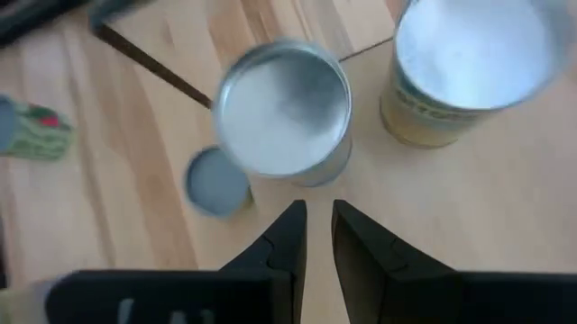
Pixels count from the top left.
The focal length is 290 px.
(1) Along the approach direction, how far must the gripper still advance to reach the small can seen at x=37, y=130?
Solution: 20.3 centimeters
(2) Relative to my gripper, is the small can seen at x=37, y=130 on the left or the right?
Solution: left
